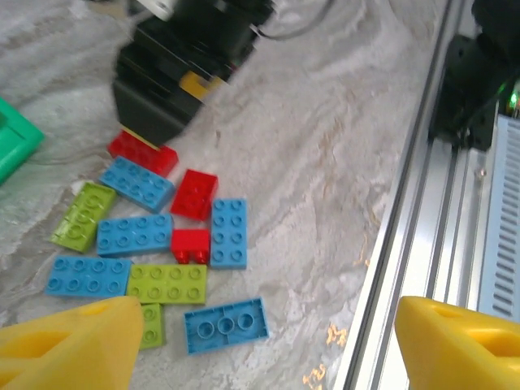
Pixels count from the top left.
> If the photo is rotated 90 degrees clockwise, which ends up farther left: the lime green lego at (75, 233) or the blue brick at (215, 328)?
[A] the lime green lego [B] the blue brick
[B] the blue brick
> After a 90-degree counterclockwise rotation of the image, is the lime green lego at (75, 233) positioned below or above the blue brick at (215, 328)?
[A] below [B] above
[A] below
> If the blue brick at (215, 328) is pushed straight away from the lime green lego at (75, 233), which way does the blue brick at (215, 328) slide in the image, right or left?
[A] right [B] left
[A] right
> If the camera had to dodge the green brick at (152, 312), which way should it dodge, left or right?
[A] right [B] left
[A] right
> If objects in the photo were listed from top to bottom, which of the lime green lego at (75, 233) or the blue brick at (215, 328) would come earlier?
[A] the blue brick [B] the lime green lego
[B] the lime green lego
